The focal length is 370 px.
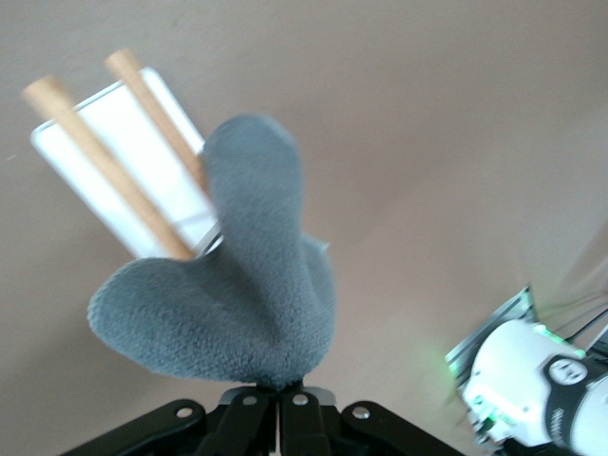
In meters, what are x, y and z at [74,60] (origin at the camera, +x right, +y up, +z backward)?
(-0.180, 0.133, -0.283)

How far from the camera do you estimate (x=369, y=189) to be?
0.425 m

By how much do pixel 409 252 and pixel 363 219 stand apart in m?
0.088

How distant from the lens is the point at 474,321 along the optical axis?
0.557 m

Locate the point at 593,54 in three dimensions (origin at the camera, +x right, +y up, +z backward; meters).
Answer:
(0.433, 0.269, -0.554)

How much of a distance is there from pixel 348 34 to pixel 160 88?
0.198m

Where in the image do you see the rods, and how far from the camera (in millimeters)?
(104,161), 191 millimeters

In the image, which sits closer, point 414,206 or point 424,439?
point 424,439

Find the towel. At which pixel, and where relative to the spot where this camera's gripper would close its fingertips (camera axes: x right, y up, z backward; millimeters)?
(237, 304), offset (-16, 35, 23)

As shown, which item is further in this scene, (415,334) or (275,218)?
(415,334)

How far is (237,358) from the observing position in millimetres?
130

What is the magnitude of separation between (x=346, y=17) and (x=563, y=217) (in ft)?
1.603

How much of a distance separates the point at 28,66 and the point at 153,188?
0.403 feet

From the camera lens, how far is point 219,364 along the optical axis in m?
0.129

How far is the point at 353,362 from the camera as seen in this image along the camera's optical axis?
0.467 meters

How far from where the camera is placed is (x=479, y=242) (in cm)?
52.5

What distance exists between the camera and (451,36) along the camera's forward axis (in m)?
0.435

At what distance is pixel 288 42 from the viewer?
13.85 inches
